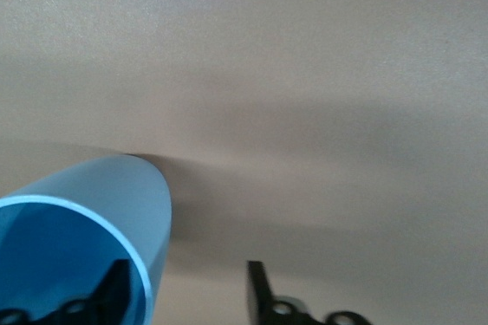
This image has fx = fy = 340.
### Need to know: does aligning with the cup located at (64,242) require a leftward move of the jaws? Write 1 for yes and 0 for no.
1

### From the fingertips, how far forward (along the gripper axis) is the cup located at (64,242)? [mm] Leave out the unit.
22

